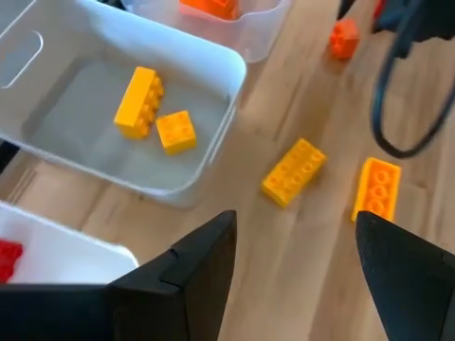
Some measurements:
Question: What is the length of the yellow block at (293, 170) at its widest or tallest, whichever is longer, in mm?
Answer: 66

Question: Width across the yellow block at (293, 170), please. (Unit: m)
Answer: 0.035

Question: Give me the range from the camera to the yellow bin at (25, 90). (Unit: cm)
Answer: 27.5

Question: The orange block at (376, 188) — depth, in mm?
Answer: 296

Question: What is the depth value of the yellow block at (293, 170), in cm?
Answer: 29.4

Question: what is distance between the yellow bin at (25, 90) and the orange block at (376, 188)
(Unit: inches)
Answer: 13.3

